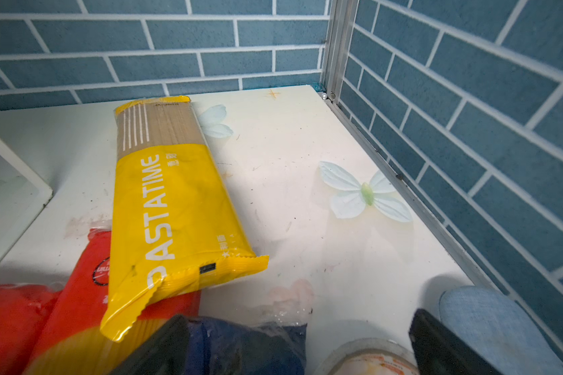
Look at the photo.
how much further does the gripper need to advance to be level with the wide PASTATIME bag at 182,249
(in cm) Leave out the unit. 4.9
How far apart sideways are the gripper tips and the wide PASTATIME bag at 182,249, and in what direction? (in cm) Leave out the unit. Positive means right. -7.1
